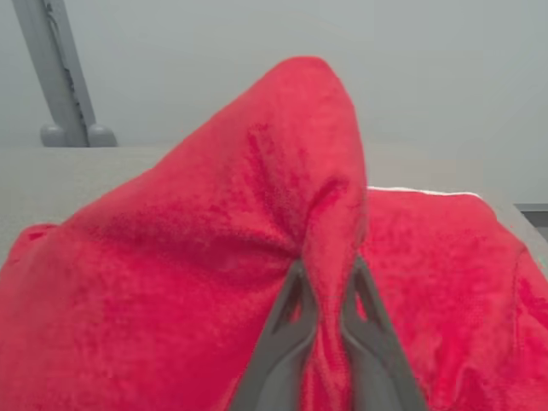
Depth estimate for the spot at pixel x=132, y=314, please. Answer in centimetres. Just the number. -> 12.4
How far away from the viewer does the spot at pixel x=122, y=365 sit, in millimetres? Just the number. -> 120
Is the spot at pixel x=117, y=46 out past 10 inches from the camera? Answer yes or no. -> yes
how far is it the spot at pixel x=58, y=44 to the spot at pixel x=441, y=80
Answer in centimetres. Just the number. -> 60.1
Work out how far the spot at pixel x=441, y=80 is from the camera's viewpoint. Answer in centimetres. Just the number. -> 69.7
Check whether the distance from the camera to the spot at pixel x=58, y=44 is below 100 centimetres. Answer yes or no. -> yes
